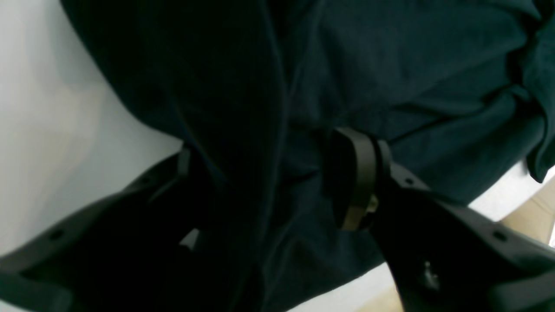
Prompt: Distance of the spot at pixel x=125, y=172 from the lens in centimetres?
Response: 10.4

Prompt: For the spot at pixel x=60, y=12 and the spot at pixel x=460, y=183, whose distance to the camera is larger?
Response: spot at pixel x=460, y=183

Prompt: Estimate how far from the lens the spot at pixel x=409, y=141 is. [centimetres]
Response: 15.5

